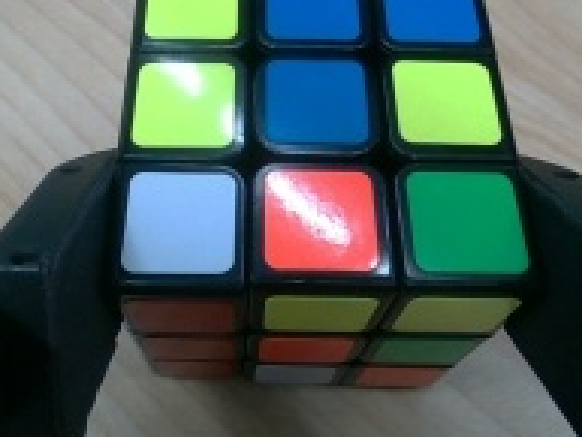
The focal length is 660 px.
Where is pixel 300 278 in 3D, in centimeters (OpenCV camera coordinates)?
(0.1, 0.7, 7.4)

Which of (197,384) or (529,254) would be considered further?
(197,384)

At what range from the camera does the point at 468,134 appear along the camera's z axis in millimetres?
83

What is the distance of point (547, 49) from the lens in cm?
17.6

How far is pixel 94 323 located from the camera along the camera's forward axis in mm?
77

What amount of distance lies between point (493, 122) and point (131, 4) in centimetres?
11.9

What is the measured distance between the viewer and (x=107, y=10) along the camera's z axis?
0.553 feet

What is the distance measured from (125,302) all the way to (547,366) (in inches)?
2.06

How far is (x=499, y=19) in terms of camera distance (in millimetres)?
179

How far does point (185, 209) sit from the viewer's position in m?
0.078

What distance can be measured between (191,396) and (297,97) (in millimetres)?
72

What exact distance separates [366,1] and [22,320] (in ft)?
0.198

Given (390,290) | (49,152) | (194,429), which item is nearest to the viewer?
(390,290)

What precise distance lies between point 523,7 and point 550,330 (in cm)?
12.6

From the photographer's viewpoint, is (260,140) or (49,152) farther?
(49,152)

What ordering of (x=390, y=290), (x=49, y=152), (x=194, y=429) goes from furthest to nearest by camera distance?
(x=49, y=152), (x=194, y=429), (x=390, y=290)

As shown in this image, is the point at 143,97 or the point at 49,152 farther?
the point at 49,152

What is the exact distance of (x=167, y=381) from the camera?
0.433 feet

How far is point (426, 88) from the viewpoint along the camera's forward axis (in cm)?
8.5

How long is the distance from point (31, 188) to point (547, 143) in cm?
12.3

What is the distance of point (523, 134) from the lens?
164mm

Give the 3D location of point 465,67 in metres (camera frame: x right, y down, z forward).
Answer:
(0.023, -0.020, 0.087)

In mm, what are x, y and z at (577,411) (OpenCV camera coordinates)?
(33, 22, 80)
